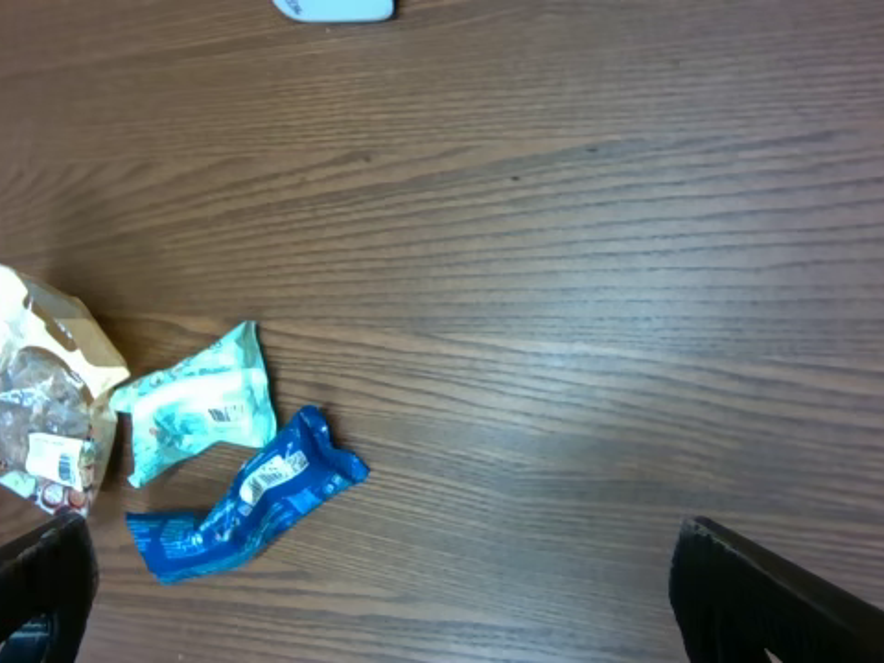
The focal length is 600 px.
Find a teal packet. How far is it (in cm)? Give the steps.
Location: (194, 404)
Opposite edges: (132, 424), (268, 379)
Size in pixels = sqrt((268 - 132)^2 + (424 - 379)^2) = 143 px
Physical size ≈ 9.8 cm
Distance = focal length * physical size / size in pixels = 600 * 9.8 / 143 = 41.1 cm
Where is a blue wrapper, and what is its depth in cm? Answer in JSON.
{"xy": [301, 470], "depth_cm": 37.1}
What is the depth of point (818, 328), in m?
0.303
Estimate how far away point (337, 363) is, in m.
0.400
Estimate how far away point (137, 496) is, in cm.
45.3
